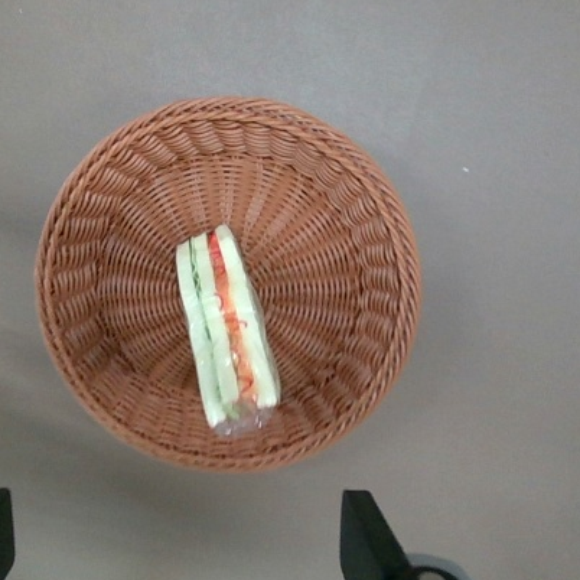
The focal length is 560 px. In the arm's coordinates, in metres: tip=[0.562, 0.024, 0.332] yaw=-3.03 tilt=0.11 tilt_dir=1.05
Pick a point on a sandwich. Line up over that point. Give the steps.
Sandwich: at (225, 326)
Going straight down, the gripper lands at: (226, 305)
Error right in the image ≈ -0.001 m
Error up in the image ≈ -0.014 m
Image right, in the arm's axes = (cos(yaw), sin(yaw)) = (cos(-3.03), sin(-3.03)) = (-0.994, -0.111)
Image up, in the arm's axes = (-sin(yaw), cos(yaw)) = (0.111, -0.994)
Move = error right × image right + error up × image up = -0.001 × (-0.994, -0.111) + (-0.014) × (0.111, -0.994) = (-0.001, 0.014) m
New position = tip + move = (0.562, 0.024) + (-0.001, 0.014) = (0.561, 0.038) m
Length of the move = √((-0.001)² + 0.014²) = 0.014 m
Lined up already (within 0.02 m)? 0.014 < 0.02, so yes
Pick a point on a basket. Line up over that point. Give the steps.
Basket: at (335, 209)
Going straight down, the gripper lands at: (226, 305)
Error right in the image ≈ 0.083 m
Error up in the image ≈ 0.061 m
Image right, in the arm's axes = (cos(yaw), sin(yaw)) = (cos(-3.03), sin(-3.03)) = (-0.994, -0.111)
Image up, in the arm's axes = (-sin(yaw), cos(yaw)) = (0.111, -0.994)
Move = error right × image right + error up × image up = 0.083 × (-0.994, -0.111) + 0.061 × (0.111, -0.994) = (-0.076, -0.070) m
New position = tip + move = (0.562, 0.024) + (-0.076, -0.070) = (0.486, -0.046) m
Length of the move = √((-0.076)² + (-0.070)²) = 0.103 m
Lined up already (within 0.02 m)? 0.103 ≥ 0.02, so no
